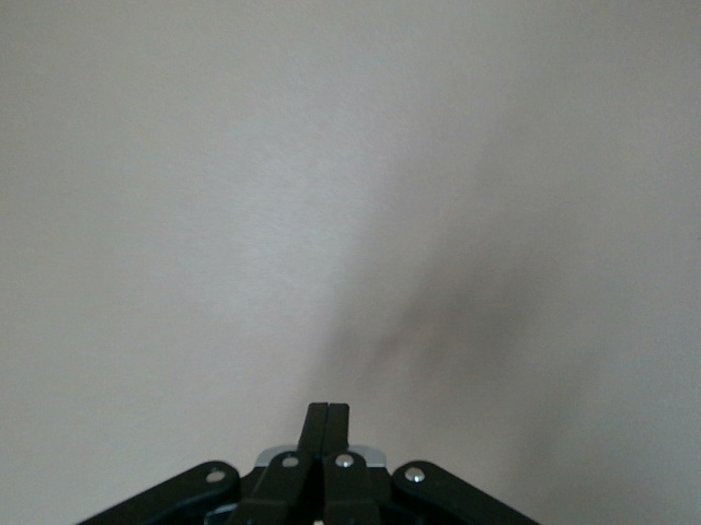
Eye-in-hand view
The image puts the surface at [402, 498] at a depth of 10.5 cm.
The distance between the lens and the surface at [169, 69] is 25.8 cm.
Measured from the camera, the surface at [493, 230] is 25.8 cm away.
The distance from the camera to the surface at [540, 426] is 27.0 cm.
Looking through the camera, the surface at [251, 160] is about 26.3 cm away.
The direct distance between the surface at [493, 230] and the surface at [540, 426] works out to 13.0 cm.
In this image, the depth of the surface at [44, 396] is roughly 28.7 cm.
